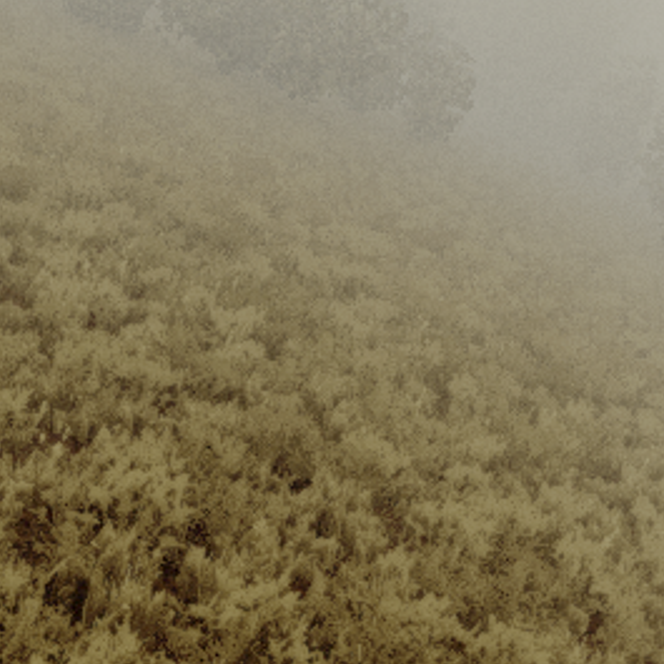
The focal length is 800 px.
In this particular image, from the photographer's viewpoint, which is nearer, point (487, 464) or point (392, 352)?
point (487, 464)

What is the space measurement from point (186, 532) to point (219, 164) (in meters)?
11.1

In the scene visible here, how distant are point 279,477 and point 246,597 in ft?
7.64

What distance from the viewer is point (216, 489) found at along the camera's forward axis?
567 centimetres

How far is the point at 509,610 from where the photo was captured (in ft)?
18.9

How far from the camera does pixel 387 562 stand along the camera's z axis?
19.0 feet

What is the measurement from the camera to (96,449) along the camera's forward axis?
6147 millimetres

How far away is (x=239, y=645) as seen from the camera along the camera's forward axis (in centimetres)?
491

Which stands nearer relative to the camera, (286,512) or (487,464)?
(286,512)

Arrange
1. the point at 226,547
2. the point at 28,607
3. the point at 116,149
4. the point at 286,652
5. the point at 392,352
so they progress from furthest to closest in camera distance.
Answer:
the point at 116,149
the point at 392,352
the point at 226,547
the point at 286,652
the point at 28,607

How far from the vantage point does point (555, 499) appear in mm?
7355

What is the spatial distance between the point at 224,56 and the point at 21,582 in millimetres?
25928

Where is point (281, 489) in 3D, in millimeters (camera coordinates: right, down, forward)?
(-347, 1177, 6395)

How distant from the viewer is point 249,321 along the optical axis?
330 inches

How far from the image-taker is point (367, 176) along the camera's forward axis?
1940cm

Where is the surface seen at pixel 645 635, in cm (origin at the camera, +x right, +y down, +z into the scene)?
(233, 220, 594)

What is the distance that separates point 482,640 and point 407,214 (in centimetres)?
1335

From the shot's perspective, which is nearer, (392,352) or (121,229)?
(392,352)

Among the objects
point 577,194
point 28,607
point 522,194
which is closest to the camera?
point 28,607

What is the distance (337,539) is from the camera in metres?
6.33

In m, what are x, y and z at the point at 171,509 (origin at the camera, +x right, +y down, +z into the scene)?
(-1.05, 1.17, 5.72)
